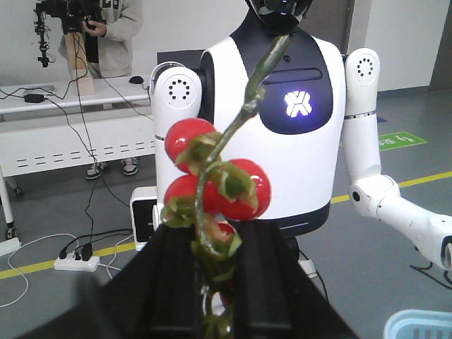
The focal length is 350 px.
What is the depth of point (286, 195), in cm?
73.6
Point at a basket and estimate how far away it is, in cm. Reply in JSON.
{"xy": [408, 324], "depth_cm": 44.2}
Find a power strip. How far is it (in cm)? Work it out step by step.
Pixel: (68, 264)
Endpoints: (55, 260), (99, 262)
Size in the image = √((99 - 55)² + (262 - 260)²) = 44 px
Physical size ≈ 22.9 cm
Distance = focal length × physical size / size in the image = 350 × 22.9 / 44 = 182.2 cm
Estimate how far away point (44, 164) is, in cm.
209.3
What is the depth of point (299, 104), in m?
0.685
